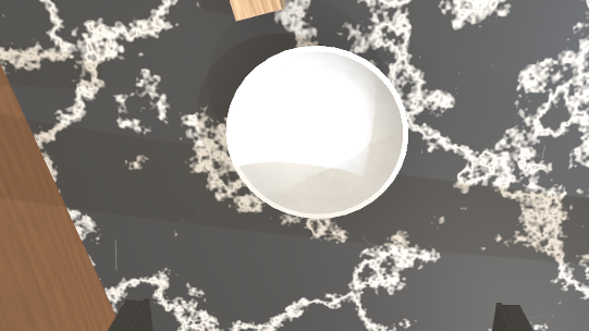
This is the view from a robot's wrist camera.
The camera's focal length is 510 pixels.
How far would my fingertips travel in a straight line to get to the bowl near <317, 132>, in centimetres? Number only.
18.8
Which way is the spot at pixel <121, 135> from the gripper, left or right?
left
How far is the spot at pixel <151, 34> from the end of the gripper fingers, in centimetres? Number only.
22.3
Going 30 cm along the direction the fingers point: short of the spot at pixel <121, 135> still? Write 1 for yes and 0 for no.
0
